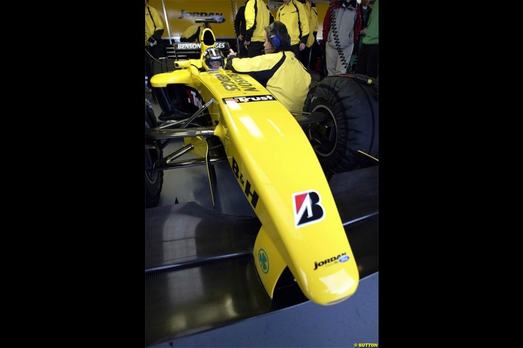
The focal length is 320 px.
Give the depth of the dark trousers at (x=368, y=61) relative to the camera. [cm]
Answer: 376.2 cm
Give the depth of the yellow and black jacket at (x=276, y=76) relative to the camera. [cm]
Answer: 245.2 cm
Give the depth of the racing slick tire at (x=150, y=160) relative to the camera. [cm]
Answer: 214.8 cm
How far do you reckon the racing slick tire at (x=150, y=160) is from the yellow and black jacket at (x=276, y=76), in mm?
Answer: 1132 mm
